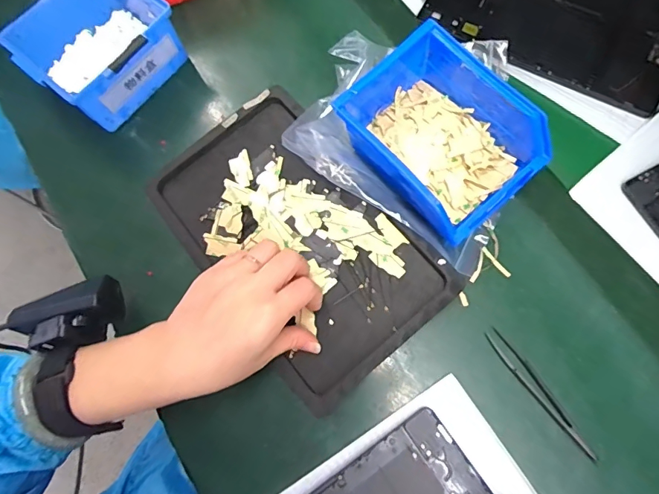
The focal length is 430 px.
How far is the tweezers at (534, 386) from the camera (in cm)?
33.2
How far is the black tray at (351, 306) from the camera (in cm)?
37.0
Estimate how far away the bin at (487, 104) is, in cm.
35.4
